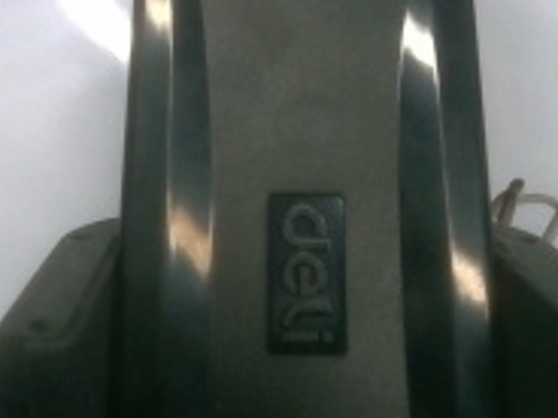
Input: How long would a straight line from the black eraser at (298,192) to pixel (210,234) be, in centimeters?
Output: 1 cm
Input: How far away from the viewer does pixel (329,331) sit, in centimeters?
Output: 8 cm
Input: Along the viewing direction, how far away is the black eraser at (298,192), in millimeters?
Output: 79 mm
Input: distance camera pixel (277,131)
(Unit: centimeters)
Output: 8 cm
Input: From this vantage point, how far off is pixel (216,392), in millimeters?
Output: 74 mm
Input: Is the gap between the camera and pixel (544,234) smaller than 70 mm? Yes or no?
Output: no
